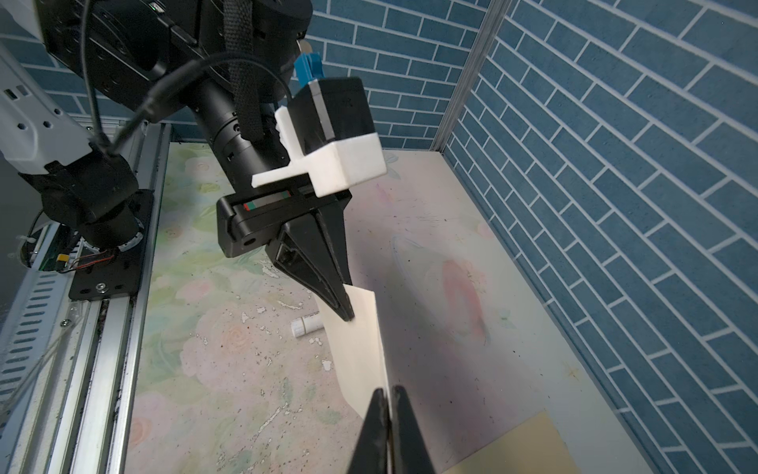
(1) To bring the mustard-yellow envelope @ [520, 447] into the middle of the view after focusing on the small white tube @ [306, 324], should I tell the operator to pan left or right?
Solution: right
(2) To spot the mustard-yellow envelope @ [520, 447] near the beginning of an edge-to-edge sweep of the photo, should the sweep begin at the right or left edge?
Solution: right
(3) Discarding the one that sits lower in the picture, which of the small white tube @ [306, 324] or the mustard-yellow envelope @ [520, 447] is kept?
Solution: the small white tube
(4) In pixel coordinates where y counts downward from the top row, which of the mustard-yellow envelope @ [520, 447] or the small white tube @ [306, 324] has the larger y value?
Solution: the mustard-yellow envelope
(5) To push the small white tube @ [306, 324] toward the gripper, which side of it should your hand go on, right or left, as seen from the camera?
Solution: left
